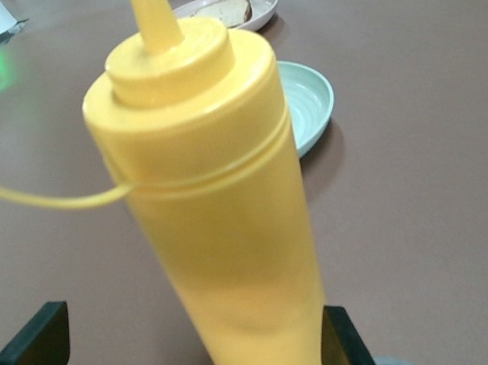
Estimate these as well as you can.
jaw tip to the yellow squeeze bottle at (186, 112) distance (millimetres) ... 89
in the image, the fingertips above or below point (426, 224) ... below
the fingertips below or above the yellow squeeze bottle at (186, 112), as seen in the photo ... below
